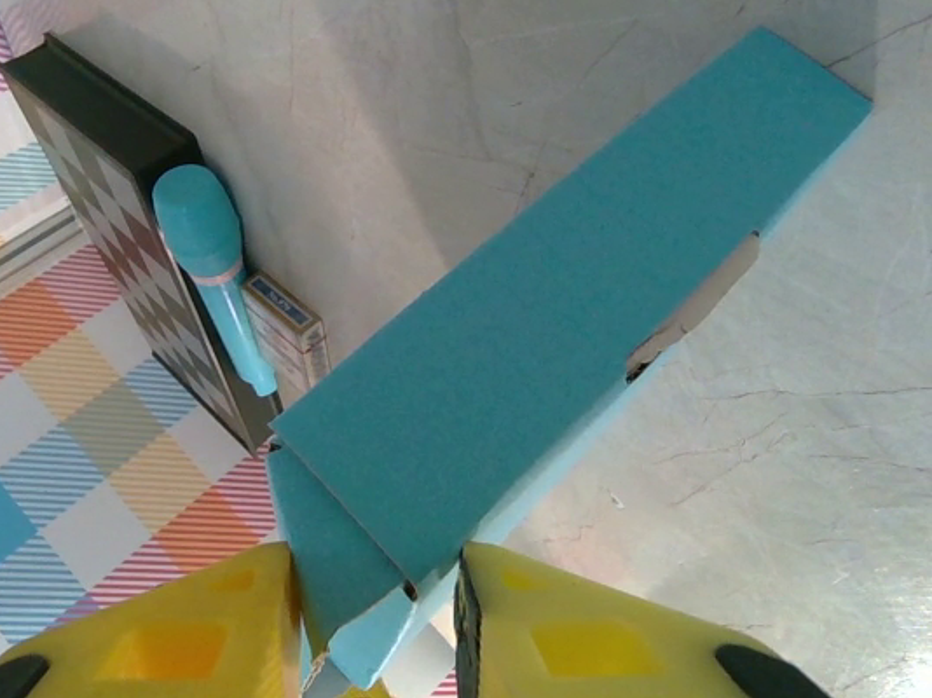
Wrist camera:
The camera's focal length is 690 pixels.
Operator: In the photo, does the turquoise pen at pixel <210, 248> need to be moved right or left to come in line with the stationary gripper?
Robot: right
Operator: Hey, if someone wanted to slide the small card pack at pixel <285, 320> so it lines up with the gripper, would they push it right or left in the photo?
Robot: right
